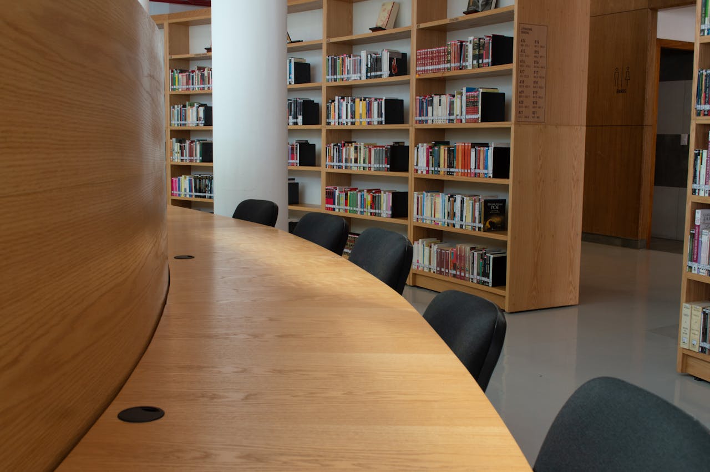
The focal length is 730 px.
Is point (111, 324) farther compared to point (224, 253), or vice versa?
point (224, 253)

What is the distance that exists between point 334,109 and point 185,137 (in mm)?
2847

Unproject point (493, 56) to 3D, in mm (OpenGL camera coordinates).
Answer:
(1002, 1292, -5238)

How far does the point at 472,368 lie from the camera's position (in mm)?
1470

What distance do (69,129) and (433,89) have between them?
17.4 feet

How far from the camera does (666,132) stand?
352 inches

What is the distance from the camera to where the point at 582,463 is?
1.01 metres

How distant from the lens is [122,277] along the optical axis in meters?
1.19

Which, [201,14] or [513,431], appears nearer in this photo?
[513,431]

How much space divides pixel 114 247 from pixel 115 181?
0.10m

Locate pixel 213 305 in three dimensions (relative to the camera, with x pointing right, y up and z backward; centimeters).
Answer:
(-37, -18, -192)

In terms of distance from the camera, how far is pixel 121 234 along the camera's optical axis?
46.9 inches

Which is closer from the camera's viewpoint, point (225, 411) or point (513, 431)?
point (225, 411)

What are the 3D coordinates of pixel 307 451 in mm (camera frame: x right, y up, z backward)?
(-66, -300, -1013)

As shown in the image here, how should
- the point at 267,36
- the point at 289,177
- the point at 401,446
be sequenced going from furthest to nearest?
the point at 289,177
the point at 267,36
the point at 401,446

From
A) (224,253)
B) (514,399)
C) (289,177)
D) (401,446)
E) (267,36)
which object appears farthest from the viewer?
(289,177)

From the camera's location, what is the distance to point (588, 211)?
890 cm

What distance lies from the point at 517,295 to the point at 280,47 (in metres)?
2.42

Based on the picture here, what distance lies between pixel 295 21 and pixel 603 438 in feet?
22.7

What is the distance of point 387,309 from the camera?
188 cm

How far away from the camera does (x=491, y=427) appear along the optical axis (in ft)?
3.59

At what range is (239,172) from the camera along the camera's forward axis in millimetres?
5184

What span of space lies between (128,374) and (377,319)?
654 millimetres
